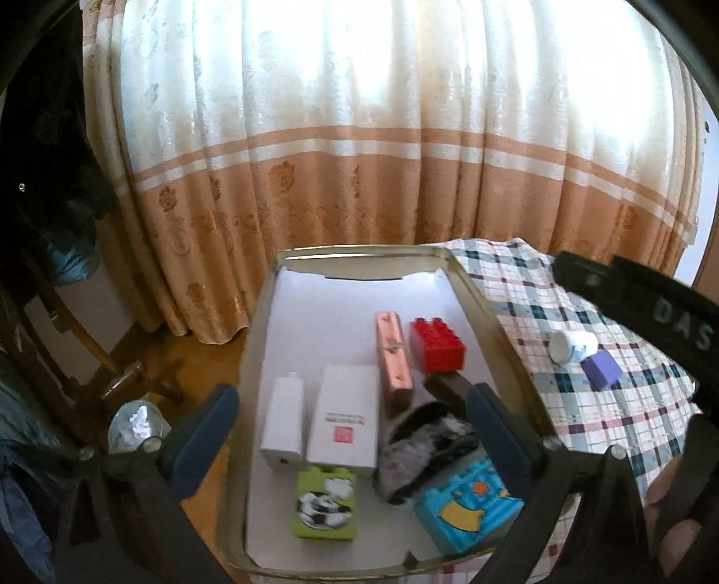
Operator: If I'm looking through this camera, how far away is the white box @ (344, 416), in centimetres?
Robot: 16.1 centimetres
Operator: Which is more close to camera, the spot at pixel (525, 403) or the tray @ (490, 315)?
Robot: the spot at pixel (525, 403)
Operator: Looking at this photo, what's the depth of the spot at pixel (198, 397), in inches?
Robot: 33.6 inches
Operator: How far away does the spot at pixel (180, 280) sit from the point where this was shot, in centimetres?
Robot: 82.2 centimetres
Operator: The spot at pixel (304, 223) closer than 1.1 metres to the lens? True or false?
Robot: true
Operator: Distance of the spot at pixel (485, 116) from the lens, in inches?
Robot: 15.6 inches
